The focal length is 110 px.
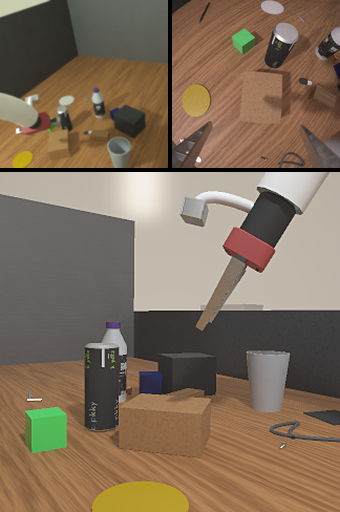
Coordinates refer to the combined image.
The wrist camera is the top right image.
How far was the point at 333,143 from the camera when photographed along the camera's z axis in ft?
0.772

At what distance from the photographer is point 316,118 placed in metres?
0.293

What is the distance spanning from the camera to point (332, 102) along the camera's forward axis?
274 mm

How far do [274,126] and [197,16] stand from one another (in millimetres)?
476

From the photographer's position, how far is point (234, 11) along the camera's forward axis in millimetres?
370

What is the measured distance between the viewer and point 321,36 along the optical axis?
37.1 centimetres

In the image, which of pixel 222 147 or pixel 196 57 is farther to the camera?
pixel 196 57

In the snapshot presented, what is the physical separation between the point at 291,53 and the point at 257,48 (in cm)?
10.8

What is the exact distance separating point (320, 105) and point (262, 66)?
0.682 feet

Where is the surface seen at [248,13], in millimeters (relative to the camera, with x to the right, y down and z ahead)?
(-29, -261, 370)

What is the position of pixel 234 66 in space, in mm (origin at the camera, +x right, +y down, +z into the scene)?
(-61, -50, 314)

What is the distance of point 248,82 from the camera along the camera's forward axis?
24.6cm

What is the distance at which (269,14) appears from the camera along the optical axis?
37.6 centimetres

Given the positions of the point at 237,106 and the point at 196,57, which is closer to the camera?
the point at 237,106

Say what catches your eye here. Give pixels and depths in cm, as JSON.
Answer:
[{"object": "cube", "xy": [243, 41], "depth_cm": 28.5}, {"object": "box", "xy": [261, 97], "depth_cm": 24.0}, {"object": "coin", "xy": [198, 160], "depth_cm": 23.9}, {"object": "block", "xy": [322, 97], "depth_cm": 27.6}, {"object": "coaster", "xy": [196, 100], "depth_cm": 27.9}, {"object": "plug", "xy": [305, 82], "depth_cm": 30.4}]

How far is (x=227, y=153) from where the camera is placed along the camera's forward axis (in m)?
0.255

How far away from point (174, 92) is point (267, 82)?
270mm
